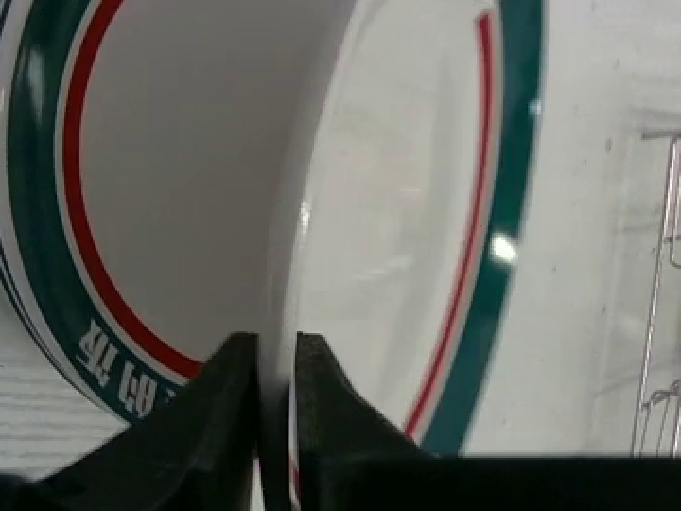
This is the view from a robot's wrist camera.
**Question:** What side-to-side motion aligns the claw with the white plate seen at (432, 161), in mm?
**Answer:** 46 to the right

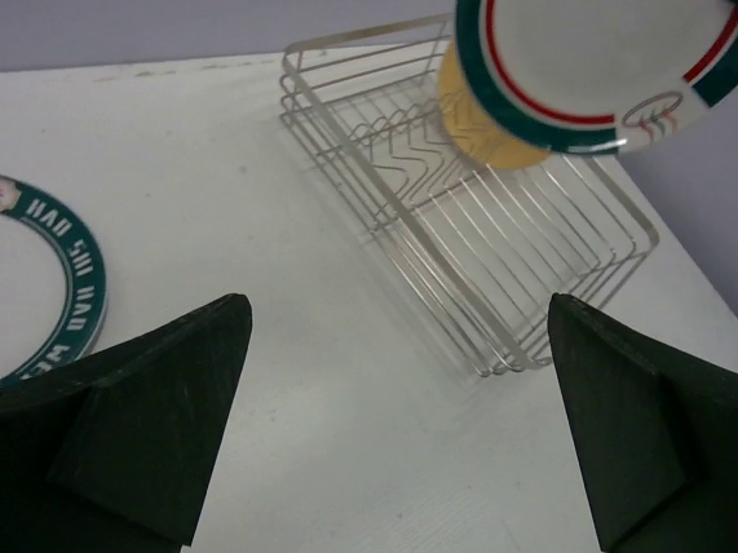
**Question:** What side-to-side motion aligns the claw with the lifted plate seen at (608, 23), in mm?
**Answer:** 131 to the right

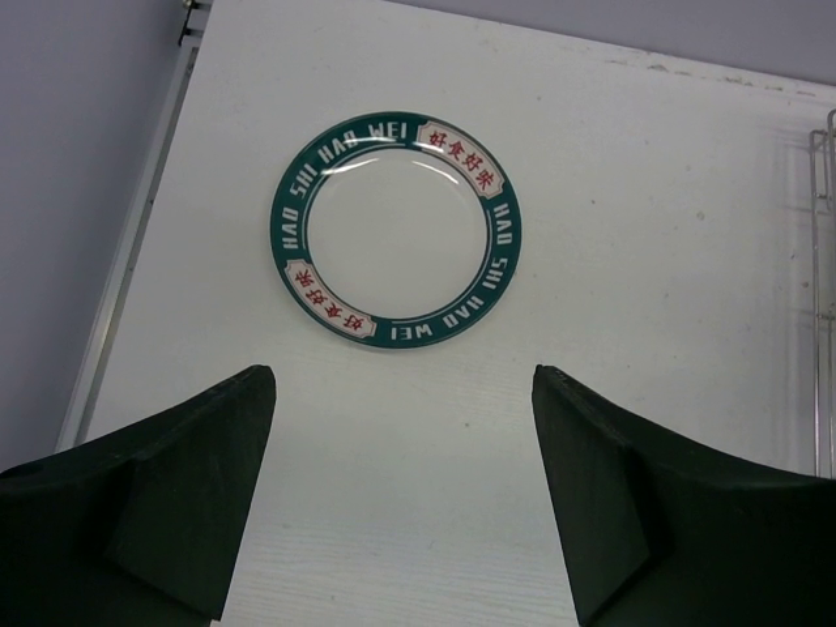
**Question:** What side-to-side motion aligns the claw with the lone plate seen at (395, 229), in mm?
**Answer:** 15 to the left

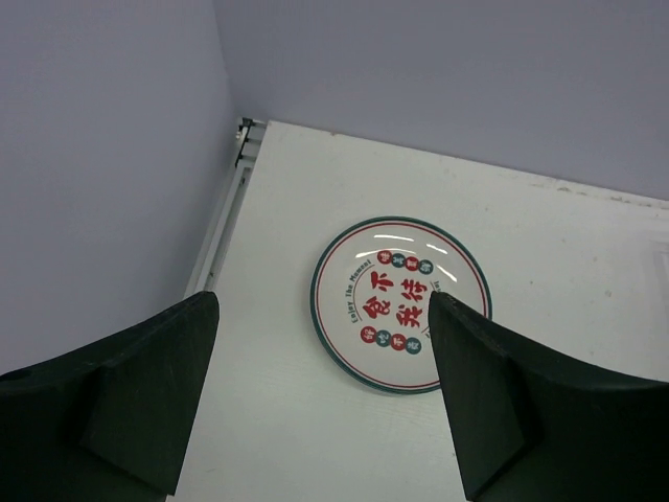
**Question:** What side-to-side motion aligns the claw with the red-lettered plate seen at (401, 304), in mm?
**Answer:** 78 to the right

